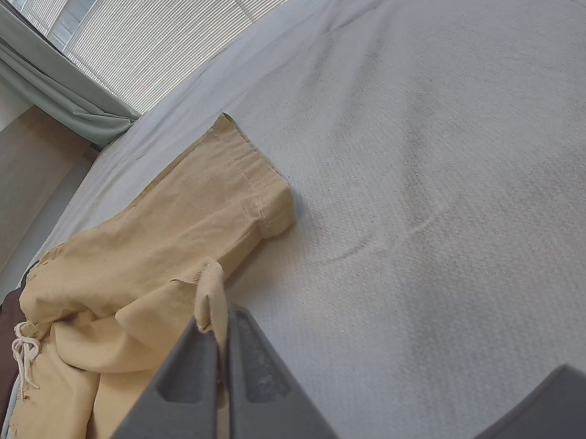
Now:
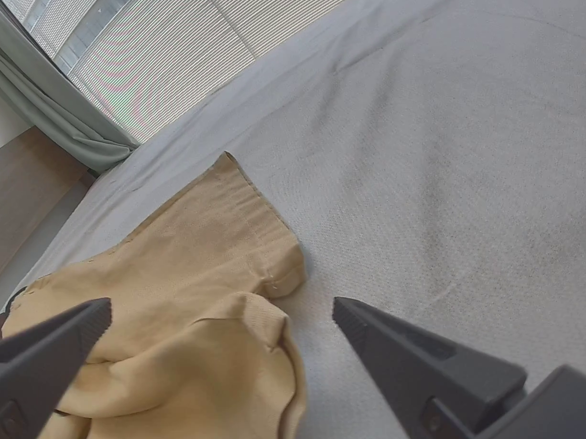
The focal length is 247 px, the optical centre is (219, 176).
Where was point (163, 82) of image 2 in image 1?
[160, 51]
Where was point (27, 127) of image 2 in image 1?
[27, 107]
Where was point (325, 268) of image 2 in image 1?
[315, 209]
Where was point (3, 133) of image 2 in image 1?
[3, 115]
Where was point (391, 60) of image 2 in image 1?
[383, 19]
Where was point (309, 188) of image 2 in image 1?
[301, 141]
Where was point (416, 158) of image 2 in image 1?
[401, 108]
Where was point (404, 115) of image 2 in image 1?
[391, 70]
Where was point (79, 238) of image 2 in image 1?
[87, 209]
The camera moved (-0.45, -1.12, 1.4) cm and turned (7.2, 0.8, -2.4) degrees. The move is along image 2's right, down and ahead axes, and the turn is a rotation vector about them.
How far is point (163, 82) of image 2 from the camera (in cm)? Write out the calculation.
In image 1: (160, 51)
Lens distortion: too large to triangulate
Depth by eye ~ 117.2 cm
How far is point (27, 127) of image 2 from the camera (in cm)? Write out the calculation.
In image 1: (27, 107)
Lens distortion: too large to triangulate
Depth by eye ~ 112.2 cm
